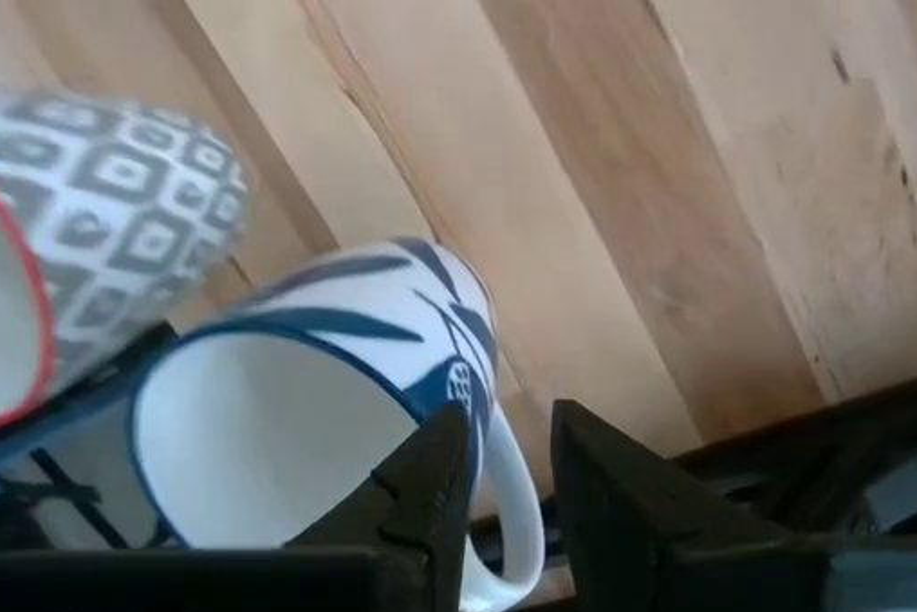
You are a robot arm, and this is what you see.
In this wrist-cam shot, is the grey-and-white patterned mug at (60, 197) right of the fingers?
No

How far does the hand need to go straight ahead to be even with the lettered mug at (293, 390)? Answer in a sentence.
The lettered mug at (293, 390) is 3.2 centimeters ahead.

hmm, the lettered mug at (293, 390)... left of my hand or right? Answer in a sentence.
The answer is left.

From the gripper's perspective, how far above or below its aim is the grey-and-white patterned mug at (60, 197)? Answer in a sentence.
It's 3.6 centimeters up.

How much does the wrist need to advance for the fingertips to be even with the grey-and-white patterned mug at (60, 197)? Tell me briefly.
Roughly 4.4 centimeters ahead of the tips.

